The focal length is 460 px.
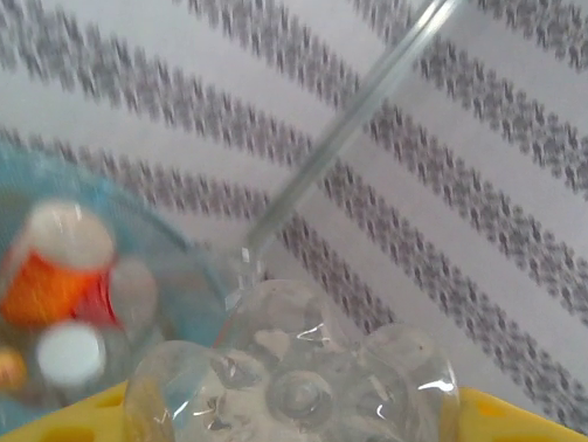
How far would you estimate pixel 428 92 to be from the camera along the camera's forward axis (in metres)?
0.797

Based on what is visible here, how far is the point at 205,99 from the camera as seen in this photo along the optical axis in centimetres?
62.1

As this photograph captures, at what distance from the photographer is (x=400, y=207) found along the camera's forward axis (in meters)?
0.808

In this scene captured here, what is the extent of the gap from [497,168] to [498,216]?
0.250 feet

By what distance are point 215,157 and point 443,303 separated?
0.440 m

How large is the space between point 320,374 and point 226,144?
0.661m

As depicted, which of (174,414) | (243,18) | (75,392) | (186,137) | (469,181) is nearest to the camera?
(174,414)

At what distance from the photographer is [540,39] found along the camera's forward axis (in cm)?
71.4

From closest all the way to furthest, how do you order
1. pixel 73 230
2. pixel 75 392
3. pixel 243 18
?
pixel 75 392 < pixel 73 230 < pixel 243 18

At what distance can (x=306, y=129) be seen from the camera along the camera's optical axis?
32.29 inches

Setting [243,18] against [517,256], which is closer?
[243,18]

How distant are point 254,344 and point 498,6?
83.2 cm

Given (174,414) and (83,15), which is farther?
(83,15)

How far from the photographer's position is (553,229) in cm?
68.5

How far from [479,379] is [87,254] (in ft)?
2.113

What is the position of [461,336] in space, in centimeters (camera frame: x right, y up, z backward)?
(27.4, -18.8, -74.0)

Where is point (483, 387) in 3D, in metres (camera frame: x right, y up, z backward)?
(0.303, -0.266, -0.716)

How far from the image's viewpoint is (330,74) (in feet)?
2.481

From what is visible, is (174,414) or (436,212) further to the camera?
(436,212)

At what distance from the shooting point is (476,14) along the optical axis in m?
0.766

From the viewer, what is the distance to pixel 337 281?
0.859 metres

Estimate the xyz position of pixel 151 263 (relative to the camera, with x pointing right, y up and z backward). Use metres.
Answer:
(-0.124, -0.037, -0.399)

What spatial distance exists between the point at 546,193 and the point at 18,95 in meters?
0.701
